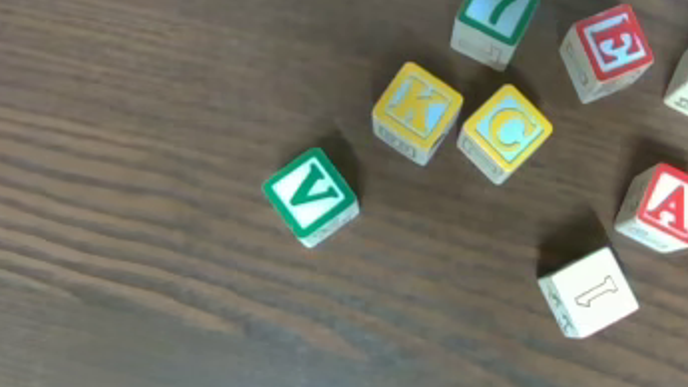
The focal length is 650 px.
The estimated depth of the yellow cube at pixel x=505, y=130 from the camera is two hundred eighty-three millimetres.
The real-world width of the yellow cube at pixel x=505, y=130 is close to thirty-six millimetres.
